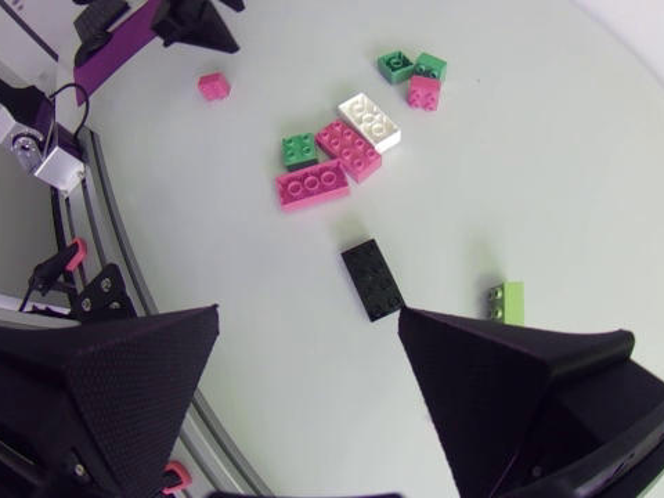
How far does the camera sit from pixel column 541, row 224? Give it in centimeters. approximately 26.1 centimeters
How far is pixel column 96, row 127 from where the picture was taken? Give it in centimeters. approximately 39.5 centimeters
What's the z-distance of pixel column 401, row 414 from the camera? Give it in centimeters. approximately 24.0 centimeters
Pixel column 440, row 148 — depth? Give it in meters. approximately 0.294 meters
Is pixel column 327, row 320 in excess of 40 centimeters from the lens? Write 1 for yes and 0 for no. 0
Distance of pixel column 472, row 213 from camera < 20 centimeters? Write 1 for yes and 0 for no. 0
